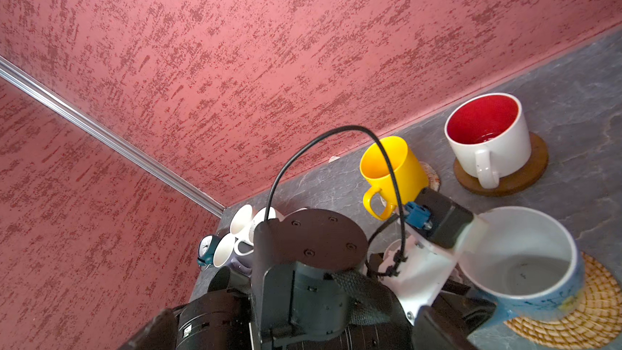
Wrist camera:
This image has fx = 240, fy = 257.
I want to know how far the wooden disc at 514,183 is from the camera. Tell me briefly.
33.1 centimeters, roughly.
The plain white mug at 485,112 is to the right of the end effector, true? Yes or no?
yes
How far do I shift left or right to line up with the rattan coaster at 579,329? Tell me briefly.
28.0 centimeters to the right.
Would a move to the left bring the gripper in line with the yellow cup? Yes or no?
no
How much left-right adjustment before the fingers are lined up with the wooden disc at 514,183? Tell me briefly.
30.8 centimeters to the right, more or less.
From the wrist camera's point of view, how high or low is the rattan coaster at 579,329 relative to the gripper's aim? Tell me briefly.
Moving 13.5 centimeters down aligns it.
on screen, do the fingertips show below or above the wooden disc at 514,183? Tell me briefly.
The fingertips appear below the wooden disc at 514,183 in the image.
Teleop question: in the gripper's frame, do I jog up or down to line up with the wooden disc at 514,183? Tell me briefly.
You'd move down.
